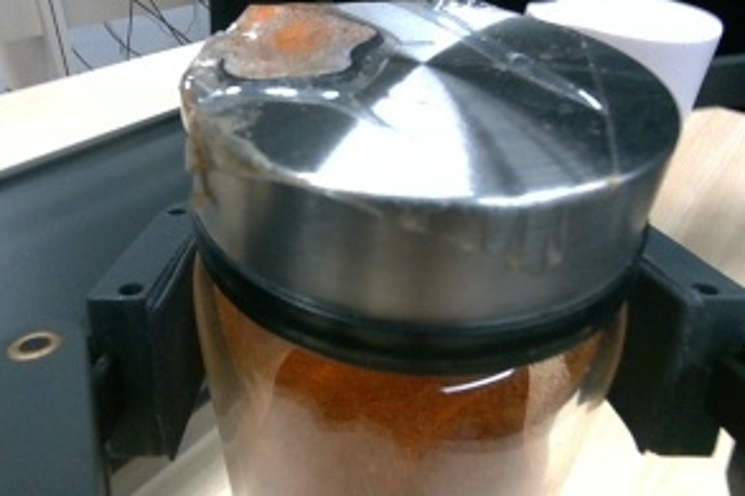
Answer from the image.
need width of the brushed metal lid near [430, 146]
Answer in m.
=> ~0.051 metres
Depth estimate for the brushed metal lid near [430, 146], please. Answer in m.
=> ~0.056 metres
